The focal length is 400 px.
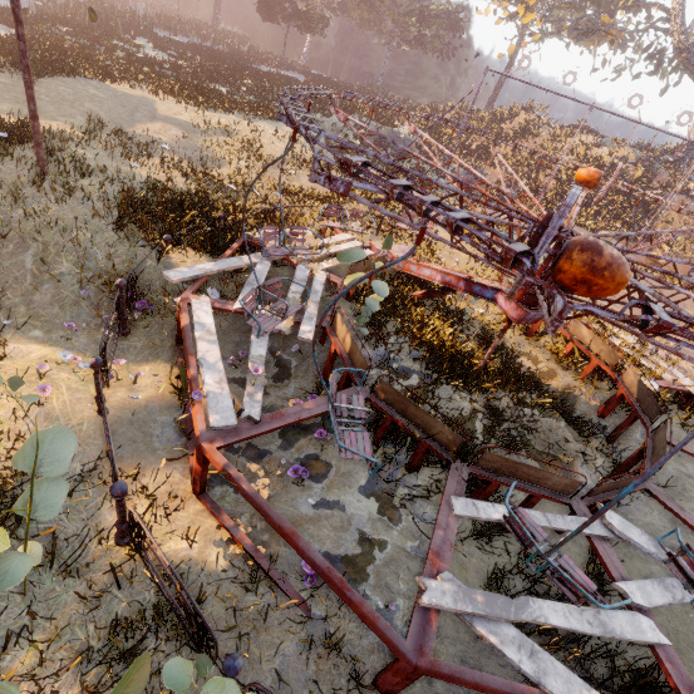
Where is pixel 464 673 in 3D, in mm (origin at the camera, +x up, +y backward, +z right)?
(-3035, -3668, 1094)

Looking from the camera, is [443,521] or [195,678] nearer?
[195,678]

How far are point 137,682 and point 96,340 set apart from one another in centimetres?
643

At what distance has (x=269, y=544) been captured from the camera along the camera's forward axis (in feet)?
16.8

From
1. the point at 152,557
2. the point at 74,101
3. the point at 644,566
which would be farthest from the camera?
the point at 74,101

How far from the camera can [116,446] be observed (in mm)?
5551

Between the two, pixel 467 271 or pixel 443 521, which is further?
pixel 467 271

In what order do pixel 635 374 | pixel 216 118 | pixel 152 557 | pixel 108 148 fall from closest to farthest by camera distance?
pixel 152 557 < pixel 635 374 < pixel 108 148 < pixel 216 118

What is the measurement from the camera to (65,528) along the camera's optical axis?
15.2 ft

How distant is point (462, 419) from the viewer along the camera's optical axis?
7.50 m

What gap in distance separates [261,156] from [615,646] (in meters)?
17.0

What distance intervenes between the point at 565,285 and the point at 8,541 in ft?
14.8

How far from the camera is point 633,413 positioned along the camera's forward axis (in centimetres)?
849

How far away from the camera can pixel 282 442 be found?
6531 millimetres

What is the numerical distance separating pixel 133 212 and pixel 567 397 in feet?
36.2

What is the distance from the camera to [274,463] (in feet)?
19.9

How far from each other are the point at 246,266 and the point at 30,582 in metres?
6.47

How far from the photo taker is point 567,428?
8453 mm

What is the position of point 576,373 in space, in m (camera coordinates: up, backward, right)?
(-0.69, -10.40, 5.89)

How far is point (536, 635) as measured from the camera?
495 centimetres

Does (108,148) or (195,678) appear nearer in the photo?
(195,678)

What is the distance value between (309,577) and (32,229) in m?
8.24

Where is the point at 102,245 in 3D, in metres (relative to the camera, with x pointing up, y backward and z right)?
(2.04, -8.05, -4.93)
